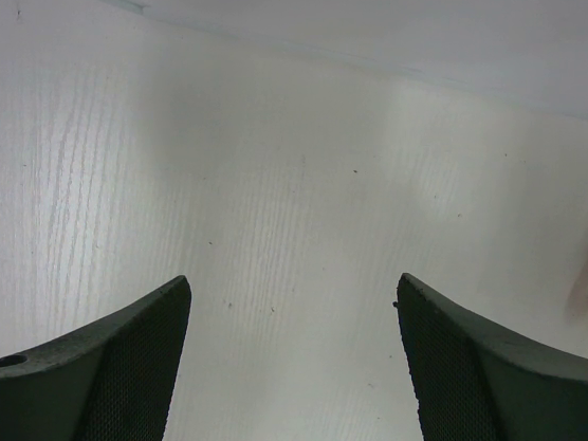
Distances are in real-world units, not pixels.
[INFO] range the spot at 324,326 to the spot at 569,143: 0.243 m.
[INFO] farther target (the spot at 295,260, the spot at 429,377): The spot at 295,260.
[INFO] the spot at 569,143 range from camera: 0.328 m.
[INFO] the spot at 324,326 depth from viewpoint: 0.310 m.
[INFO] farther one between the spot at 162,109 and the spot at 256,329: The spot at 256,329.
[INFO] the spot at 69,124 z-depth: 0.220 m.
